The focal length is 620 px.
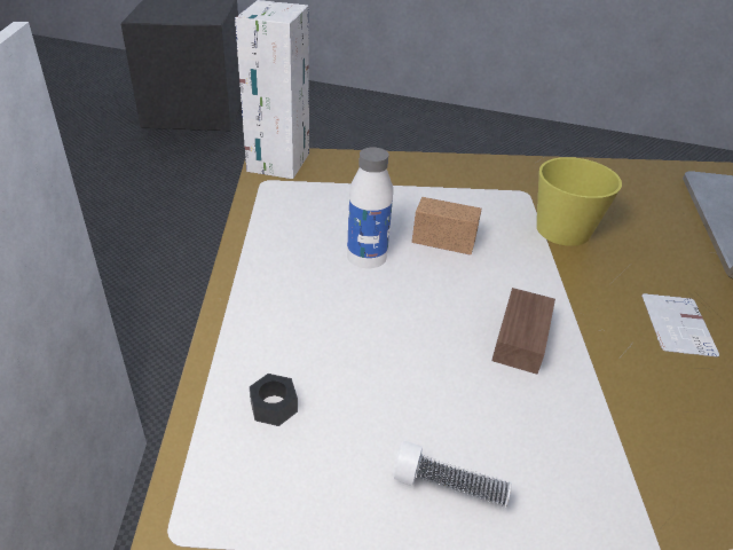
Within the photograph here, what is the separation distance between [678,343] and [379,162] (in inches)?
13.75

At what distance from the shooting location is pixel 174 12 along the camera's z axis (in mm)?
2456

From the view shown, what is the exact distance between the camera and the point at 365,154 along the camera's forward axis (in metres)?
0.64

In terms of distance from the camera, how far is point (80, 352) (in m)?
1.02

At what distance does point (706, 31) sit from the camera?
2469 millimetres

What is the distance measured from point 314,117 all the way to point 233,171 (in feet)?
1.88

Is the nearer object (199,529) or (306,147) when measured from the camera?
(199,529)

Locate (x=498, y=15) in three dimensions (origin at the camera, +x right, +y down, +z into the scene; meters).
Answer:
(0.553, -1.090, 2.652)

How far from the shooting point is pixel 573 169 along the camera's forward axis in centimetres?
77.7

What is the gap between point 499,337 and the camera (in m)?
0.59

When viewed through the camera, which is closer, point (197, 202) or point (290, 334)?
point (290, 334)

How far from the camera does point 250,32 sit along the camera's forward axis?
736 millimetres

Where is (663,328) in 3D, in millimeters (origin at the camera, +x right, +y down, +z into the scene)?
(303, 55, 659)

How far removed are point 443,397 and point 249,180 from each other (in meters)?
0.43

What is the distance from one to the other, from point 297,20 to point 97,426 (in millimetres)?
802

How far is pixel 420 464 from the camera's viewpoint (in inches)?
19.21

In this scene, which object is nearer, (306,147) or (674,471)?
(674,471)
